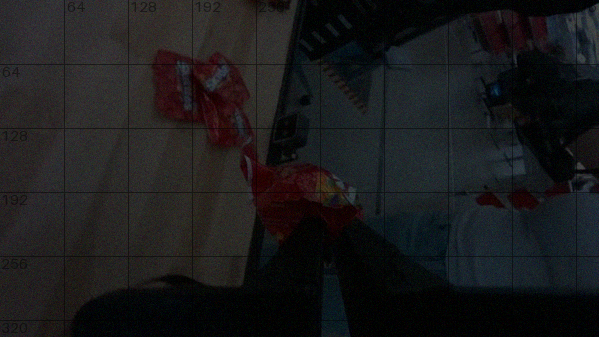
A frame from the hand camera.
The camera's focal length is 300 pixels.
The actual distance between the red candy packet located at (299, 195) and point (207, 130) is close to 31.0 centimetres.
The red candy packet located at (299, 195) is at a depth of 9.9 centimetres.
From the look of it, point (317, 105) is 201.5 centimetres from the camera.
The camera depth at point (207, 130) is 38.0 centimetres.
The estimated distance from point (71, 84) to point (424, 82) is 388.6 centimetres.
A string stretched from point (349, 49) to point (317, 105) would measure 75.2 centimetres.
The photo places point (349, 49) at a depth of 127.3 centimetres.
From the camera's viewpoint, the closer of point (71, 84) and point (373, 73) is point (71, 84).
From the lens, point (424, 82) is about 363.8 centimetres away.
